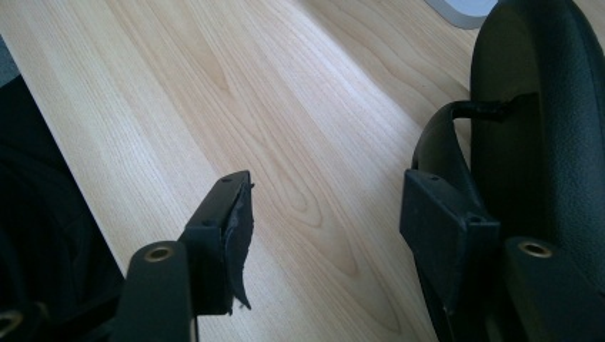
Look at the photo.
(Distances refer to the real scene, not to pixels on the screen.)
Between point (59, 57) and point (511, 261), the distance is 31.2 centimeters.
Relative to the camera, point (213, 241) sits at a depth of 7.2 centimeters.
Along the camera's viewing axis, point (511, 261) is 6.2 centimeters out.
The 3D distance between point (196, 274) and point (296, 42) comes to 20.9 centimeters.
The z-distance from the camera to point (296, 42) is 23.9 centimeters.
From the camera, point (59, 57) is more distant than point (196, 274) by 16.8 centimeters.
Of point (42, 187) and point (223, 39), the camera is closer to point (223, 39).
